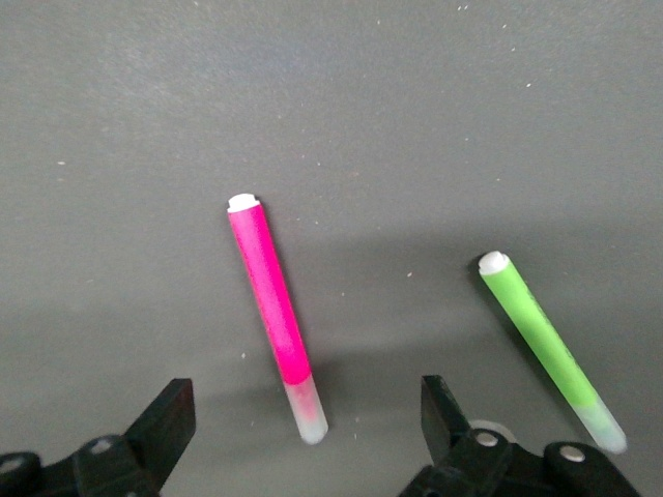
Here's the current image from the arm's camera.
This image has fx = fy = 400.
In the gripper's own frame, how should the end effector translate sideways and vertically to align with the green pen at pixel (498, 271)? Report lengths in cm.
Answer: To center the green pen at pixel (498, 271) on the tool axis, the gripper moves 8.8cm to the right and 5.1cm up.
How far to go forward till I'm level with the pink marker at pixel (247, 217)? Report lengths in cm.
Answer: Projected onto the approach axis, the distance from the fingertips to the pink marker at pixel (247, 217) comes to 2.4cm.
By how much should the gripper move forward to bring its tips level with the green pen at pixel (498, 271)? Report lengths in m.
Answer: Measured along the approach axis, the fingertips are short of the green pen at pixel (498, 271) by 0.030m.
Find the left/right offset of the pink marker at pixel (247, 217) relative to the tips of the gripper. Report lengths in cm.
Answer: In the left-right direction, the pink marker at pixel (247, 217) is displaced from the claw by 2.9cm to the left.
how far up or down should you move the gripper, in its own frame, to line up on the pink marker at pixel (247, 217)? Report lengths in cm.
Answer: The gripper's vertical error to the pink marker at pixel (247, 217), expressed in its own frame, is 7.6cm up.
